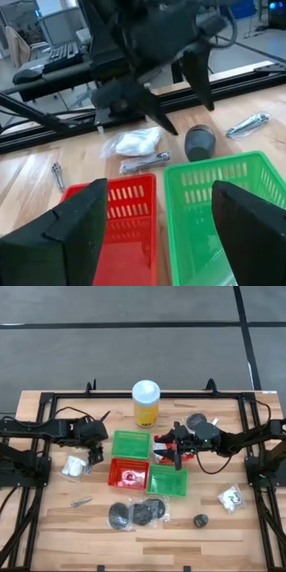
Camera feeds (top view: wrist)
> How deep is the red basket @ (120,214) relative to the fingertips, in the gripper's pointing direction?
Approximately 17.8 cm
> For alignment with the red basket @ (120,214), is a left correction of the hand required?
Yes
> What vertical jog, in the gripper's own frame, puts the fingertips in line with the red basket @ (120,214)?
Down by 14.3 cm
